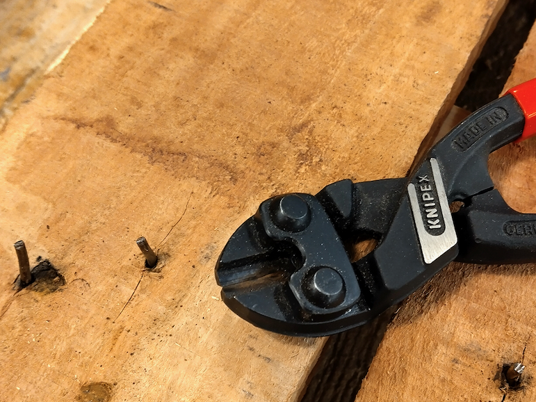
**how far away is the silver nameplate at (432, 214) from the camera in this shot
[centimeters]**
19.9 cm

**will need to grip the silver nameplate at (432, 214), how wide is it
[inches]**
0.4 in

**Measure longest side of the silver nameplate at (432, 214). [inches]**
0.9 in

